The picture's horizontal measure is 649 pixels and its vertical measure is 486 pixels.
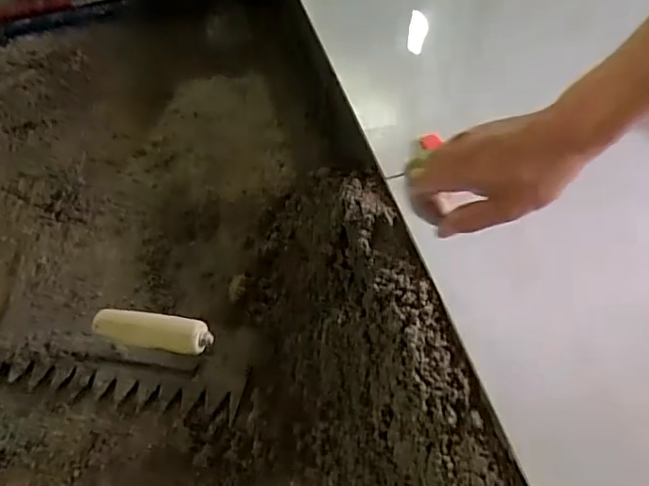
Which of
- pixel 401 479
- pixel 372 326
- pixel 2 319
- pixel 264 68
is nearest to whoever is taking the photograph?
pixel 401 479

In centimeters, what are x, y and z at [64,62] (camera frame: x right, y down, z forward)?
(-40.4, -28.1, 86.5)

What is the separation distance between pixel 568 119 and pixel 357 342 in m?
0.260

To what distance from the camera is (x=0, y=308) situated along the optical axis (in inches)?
23.63

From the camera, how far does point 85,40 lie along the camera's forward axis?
2.898 feet

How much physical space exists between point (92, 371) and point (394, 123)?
1.411m

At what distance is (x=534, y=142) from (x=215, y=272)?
38.3 cm

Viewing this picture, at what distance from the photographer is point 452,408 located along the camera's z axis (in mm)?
426

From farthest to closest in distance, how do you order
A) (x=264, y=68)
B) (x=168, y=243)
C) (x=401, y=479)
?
(x=264, y=68)
(x=168, y=243)
(x=401, y=479)

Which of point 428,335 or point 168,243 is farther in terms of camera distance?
point 168,243

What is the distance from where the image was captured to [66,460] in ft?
1.678

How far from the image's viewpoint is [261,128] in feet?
2.590

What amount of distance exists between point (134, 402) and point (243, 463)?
0.125m

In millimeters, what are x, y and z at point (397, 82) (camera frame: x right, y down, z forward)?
(216, -475, 1620)

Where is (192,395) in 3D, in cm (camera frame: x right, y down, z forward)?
(-12.8, 14.8, 53.7)

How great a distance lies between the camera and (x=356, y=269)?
535 mm

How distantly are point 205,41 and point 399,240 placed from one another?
55.4 centimetres

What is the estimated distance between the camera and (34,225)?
675mm

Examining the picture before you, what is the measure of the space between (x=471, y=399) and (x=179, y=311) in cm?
33.5

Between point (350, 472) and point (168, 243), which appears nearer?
point (350, 472)

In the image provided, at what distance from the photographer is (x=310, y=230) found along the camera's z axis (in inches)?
23.31

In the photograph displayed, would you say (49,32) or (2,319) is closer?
(2,319)

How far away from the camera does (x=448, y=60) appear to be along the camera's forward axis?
153.6 centimetres
